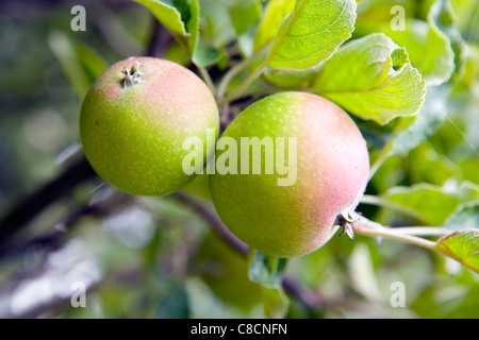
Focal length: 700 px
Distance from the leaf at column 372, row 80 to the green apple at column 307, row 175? The segment joining the green apple at column 307, row 175 and the leaf at column 372, row 80 has a length of 4.9 cm.
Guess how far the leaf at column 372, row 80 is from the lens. The estimated depth of the leaf at column 372, row 80 from the camera is 26.3 cm.
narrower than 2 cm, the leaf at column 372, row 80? No
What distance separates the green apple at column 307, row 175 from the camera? Looking through the camera, the green apple at column 307, row 175 is about 24.2 cm away.
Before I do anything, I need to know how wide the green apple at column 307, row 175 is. The width of the green apple at column 307, row 175 is 5.7 cm.
